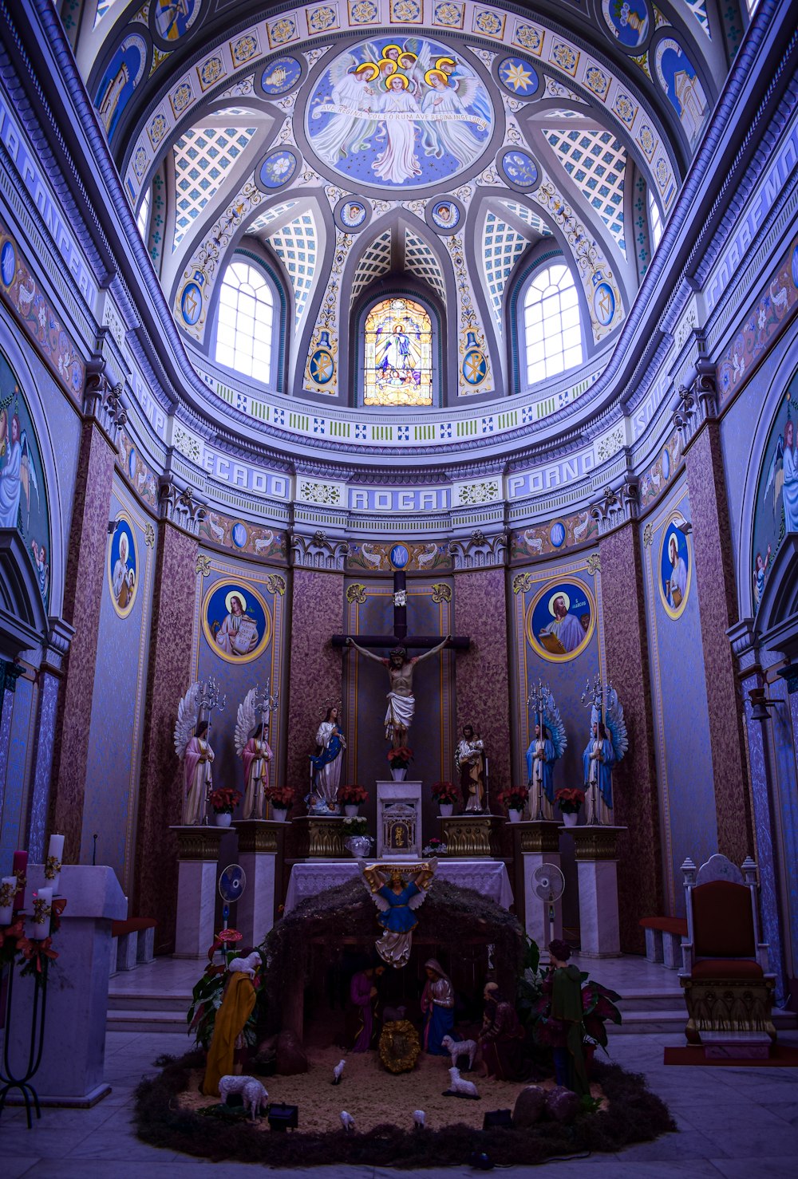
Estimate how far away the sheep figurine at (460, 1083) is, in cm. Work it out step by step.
Opposite edges: (442, 1093), (479, 1093)
Real size ≈ 25.3 cm
Size in pixels = 479 - 442 = 37 px
Focal length ≈ 940 px
Depth = focal length * real size / size in pixels = 940 * 25.3 / 37 = 642.8 cm
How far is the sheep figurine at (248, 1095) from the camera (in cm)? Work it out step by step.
Opposite edges: (220, 1097), (268, 1097)
Real size ≈ 30.1 cm
Size in pixels = 268 - 220 = 48 px
Depth = focal length * real size / size in pixels = 940 * 30.1 / 48 = 589.5 cm
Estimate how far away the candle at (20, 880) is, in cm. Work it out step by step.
Opposite edges: (21, 850), (16, 911)
Real size ≈ 39.7 cm
Size in pixels = sqrt((21 - 16)^2 + (911 - 850)^2) = 61 px
Depth = focal length * real size / size in pixels = 940 * 39.7 / 61 = 611.8 cm
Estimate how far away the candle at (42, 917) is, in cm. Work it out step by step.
Opposite edges: (44, 887), (39, 940)
Real size ≈ 33.4 cm
Size in pixels = sqrt((44 - 39)^2 + (940 - 887)^2) = 53 px
Depth = focal length * real size / size in pixels = 940 * 33.4 / 53 = 592.4 cm
